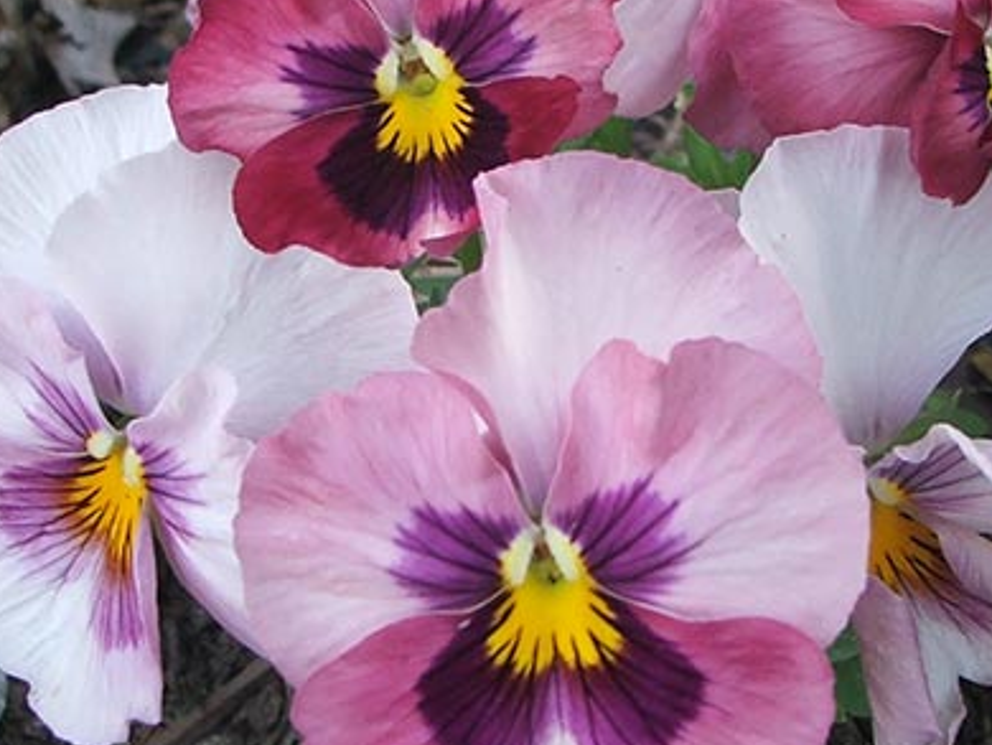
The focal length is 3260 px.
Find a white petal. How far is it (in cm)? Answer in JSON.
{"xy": [878, 268], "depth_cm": 30.6}
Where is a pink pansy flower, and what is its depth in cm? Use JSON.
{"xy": [939, 484], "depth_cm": 30.7}
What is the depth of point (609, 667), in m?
0.289
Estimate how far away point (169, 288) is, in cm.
30.6
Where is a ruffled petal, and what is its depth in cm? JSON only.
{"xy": [599, 291], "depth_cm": 28.8}
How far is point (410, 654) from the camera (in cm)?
28.4
